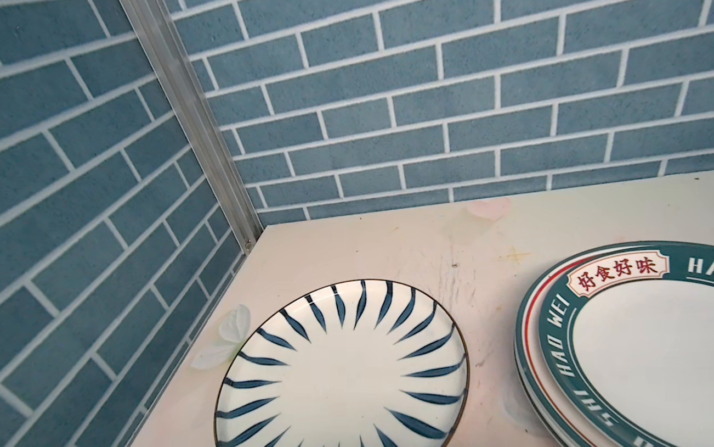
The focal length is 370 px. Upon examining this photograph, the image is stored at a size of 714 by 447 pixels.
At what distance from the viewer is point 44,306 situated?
0.311 metres

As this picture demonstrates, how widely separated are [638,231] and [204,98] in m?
0.531

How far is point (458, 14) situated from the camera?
16.27 inches

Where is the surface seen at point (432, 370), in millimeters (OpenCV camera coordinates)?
(60, 110, 279)

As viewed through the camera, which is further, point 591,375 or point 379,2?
point 379,2

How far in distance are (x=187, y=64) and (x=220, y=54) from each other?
0.045 m

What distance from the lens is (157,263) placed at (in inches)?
16.82

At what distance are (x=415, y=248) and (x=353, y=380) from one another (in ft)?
0.577

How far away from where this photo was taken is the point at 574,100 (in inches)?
16.95

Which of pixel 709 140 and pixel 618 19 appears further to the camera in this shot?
pixel 709 140

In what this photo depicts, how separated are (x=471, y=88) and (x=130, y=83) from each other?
386mm

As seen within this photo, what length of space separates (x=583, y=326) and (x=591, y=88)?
0.280 meters

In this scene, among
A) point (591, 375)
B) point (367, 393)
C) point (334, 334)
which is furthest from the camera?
point (334, 334)

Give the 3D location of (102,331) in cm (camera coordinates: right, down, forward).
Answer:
(-24.2, 9.7, 35.0)

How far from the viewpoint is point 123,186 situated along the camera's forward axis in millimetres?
407

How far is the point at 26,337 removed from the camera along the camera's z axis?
0.967 ft

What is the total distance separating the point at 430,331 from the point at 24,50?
41.8cm

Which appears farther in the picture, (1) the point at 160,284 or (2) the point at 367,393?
(1) the point at 160,284

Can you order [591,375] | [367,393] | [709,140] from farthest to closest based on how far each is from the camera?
[709,140] > [367,393] > [591,375]

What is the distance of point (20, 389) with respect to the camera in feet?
0.930

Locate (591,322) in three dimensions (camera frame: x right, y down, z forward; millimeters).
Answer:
(174, 69, 261)

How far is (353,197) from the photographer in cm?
55.3

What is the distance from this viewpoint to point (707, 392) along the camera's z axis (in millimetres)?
211
